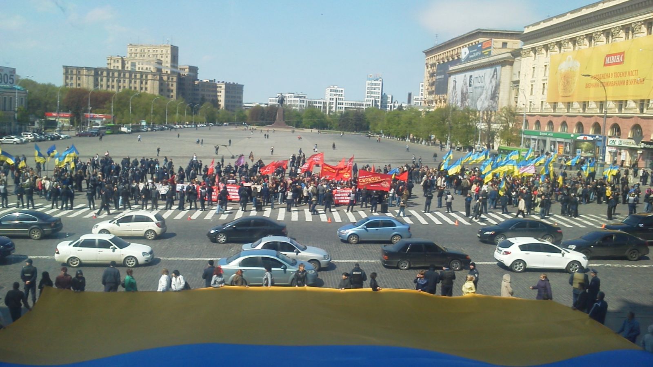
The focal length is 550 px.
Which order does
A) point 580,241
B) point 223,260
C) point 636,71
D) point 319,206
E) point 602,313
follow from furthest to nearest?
point 636,71 > point 319,206 > point 580,241 > point 223,260 > point 602,313

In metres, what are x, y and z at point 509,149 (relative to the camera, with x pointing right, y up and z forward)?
(21.15, 3.98, 63.97)

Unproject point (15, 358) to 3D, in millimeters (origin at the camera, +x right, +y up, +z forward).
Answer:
(-3473, -1952, 6191)

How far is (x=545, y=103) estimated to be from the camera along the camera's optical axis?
7262 cm

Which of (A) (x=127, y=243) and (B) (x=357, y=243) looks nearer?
(A) (x=127, y=243)

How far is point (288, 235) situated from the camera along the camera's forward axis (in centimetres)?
2122

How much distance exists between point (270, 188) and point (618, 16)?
48.4m

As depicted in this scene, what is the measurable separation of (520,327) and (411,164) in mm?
48572

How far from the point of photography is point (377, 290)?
28.1 feet

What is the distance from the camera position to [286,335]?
6840 mm

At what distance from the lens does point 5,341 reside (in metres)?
6.65

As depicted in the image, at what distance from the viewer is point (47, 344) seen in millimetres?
6570

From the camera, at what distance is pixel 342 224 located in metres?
24.2

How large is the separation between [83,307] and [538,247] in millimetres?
13432

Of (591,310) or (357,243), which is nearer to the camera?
(591,310)

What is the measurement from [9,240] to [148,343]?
12.2m

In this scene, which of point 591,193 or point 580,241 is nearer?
point 580,241

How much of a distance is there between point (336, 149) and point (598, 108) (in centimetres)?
3160

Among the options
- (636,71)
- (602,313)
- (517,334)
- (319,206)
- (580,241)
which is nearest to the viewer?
(517,334)

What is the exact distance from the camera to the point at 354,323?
23.9 feet

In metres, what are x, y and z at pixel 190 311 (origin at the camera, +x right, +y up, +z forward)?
(-1.86, -1.75, 7.57)

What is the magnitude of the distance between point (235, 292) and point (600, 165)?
138 feet

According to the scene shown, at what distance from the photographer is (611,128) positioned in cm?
5819
